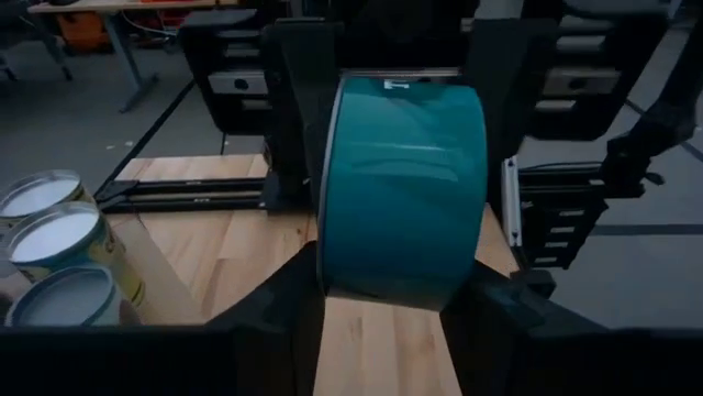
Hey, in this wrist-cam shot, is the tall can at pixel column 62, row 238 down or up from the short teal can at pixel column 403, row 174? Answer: down
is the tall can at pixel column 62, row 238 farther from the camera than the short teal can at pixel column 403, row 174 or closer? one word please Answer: farther
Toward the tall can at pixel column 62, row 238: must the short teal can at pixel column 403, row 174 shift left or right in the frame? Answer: left
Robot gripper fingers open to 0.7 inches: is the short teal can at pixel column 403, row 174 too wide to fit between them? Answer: yes
